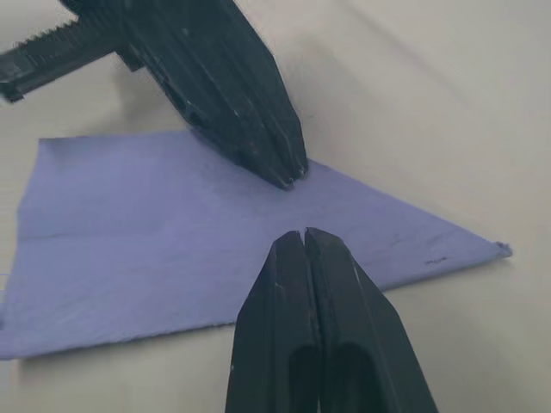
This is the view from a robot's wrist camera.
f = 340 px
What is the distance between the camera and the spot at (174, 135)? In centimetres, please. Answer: Approximately 12.8cm.
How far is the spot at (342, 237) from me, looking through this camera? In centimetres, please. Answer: About 10.3cm.
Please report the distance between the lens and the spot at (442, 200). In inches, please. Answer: The spot at (442, 200) sits about 4.3in away.
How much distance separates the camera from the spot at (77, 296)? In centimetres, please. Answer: Around 9.3cm.
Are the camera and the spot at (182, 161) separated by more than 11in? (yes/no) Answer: No.
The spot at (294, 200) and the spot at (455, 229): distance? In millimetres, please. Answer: It's about 50mm.
